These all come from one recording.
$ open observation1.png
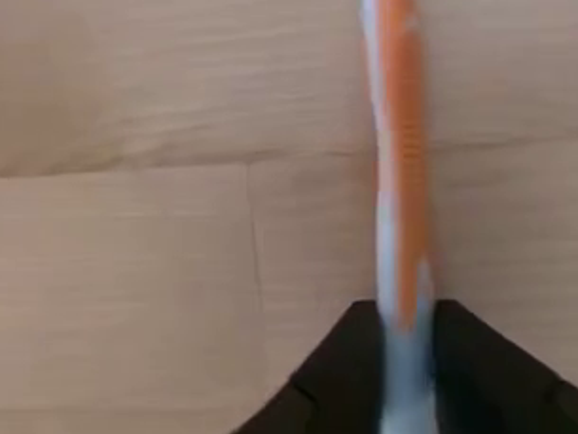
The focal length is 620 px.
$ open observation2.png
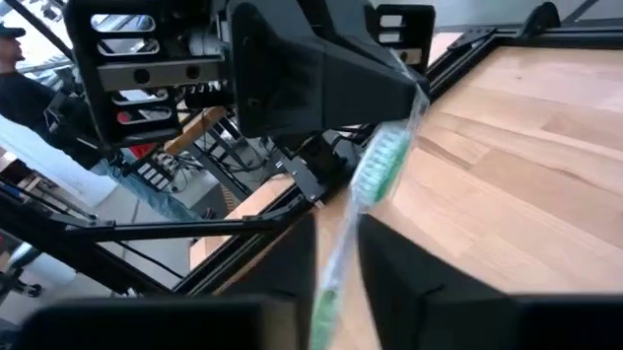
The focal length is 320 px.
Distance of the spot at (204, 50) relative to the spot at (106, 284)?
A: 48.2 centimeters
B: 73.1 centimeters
A
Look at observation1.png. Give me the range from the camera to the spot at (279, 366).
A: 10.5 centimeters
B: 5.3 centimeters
A
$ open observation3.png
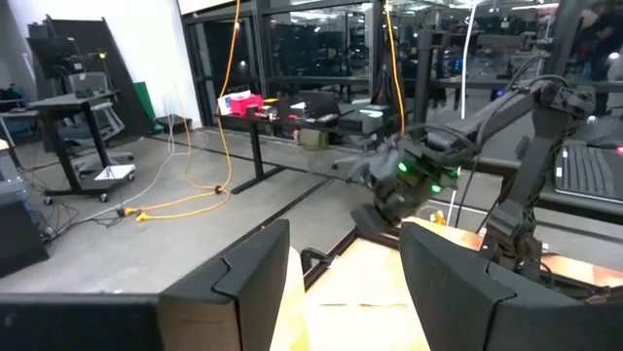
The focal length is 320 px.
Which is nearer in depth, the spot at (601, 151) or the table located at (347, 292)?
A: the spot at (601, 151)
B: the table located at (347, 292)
B
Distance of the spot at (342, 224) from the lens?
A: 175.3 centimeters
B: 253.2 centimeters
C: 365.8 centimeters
B
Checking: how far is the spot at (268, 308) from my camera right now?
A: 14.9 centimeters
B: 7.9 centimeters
B
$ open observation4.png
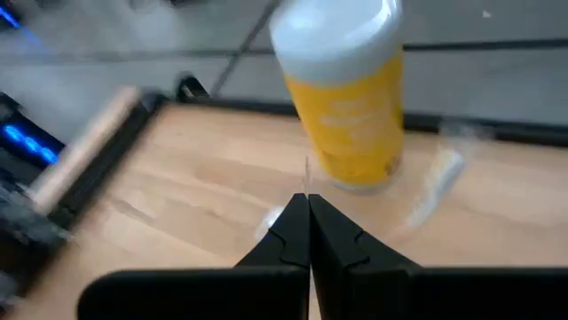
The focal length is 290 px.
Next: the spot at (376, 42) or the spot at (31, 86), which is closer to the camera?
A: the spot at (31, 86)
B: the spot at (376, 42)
B
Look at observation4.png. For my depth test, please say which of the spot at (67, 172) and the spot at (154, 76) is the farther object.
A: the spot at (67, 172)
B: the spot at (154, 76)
B
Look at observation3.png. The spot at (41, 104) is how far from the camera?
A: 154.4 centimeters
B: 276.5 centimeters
B
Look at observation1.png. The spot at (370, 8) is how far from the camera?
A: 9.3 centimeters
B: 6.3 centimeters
A
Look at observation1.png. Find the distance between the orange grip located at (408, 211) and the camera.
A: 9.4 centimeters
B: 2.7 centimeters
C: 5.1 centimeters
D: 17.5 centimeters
A
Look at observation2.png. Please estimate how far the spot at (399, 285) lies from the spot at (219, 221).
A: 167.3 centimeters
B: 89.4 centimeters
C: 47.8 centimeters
C
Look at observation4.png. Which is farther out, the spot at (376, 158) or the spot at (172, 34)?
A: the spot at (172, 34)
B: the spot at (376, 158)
A
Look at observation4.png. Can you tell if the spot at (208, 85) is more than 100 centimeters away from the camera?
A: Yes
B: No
A
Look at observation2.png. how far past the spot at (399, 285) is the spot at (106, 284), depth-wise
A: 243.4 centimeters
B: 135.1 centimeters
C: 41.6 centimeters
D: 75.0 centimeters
C
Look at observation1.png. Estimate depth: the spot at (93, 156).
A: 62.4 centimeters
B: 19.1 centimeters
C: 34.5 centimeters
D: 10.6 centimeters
D
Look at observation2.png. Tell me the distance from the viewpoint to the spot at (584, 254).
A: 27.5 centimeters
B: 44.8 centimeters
A
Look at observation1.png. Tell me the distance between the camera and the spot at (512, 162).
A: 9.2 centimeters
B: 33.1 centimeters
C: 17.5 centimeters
A
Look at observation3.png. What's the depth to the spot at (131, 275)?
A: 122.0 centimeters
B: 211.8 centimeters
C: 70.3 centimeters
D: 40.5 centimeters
B
